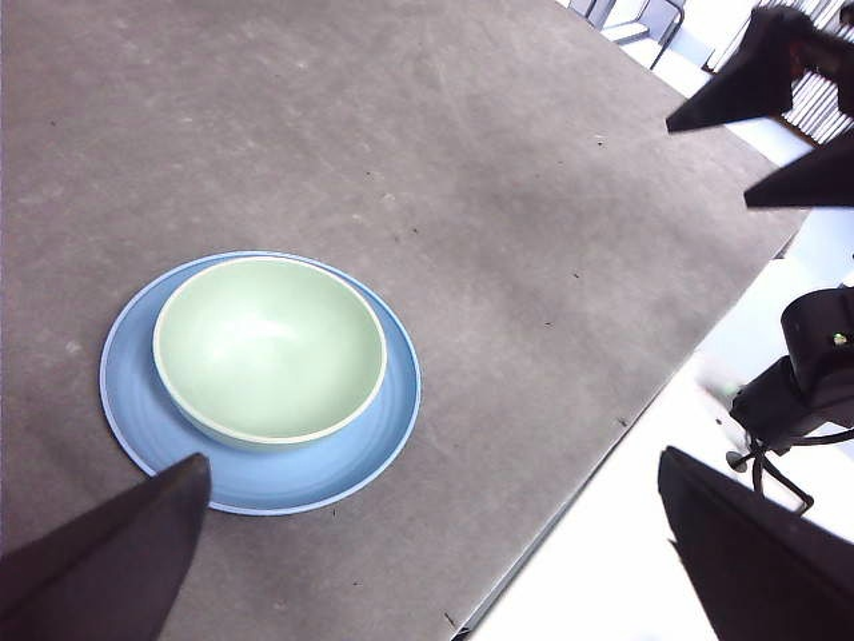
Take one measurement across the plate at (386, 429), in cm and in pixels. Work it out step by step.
True span: about 20.5 cm
Edges: (123, 310), (398, 453)
Span in pixels = sqrt((398 - 123)^2 + (453 - 310)^2) = 310 px
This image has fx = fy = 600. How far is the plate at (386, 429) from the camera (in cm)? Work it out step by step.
Distance = focal length * true span / span in pixels = 600 * 20.5 / 310 = 39.7 cm
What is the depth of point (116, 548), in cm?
9.2
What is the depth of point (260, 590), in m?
0.338
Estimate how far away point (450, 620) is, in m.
0.361
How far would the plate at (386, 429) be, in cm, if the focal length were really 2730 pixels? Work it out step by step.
Distance = focal length * true span / span in pixels = 2730 * 20.5 / 310 = 180.5 cm
